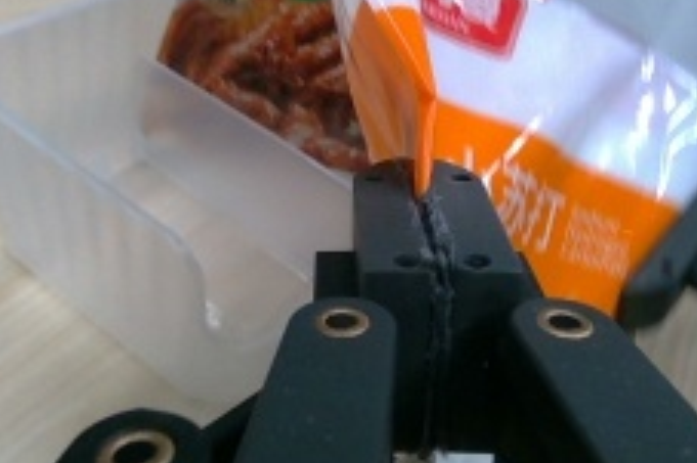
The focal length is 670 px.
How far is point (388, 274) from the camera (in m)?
0.081
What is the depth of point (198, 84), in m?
0.305
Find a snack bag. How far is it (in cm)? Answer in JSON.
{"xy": [557, 65], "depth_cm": 16.4}
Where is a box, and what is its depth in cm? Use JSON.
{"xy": [115, 142], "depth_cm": 31.7}
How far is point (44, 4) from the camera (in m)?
0.434
